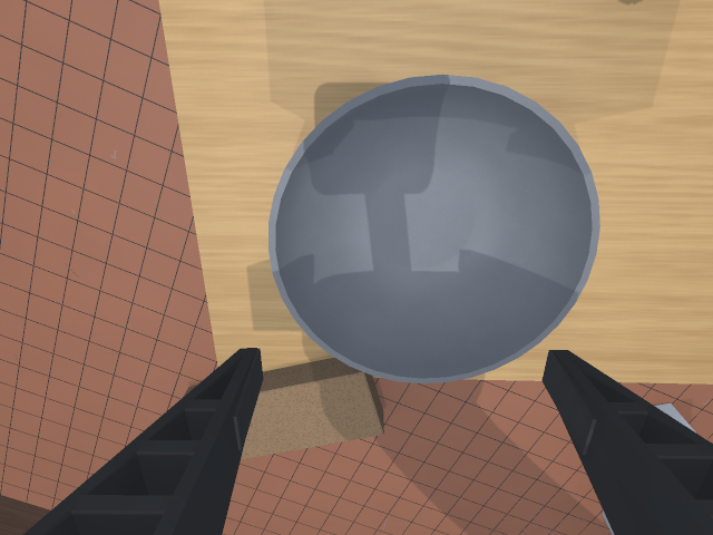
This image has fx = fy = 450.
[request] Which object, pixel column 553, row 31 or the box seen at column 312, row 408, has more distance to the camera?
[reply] the box seen at column 312, row 408
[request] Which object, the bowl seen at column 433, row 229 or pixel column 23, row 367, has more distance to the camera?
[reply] pixel column 23, row 367
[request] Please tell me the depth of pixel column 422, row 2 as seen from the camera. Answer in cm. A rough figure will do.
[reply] 19 centimetres
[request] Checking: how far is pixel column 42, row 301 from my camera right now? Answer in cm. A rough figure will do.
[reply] 26 centimetres
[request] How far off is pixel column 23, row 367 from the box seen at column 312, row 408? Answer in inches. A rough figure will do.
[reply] 7 inches
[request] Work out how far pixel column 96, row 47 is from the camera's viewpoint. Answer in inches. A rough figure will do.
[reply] 8 inches
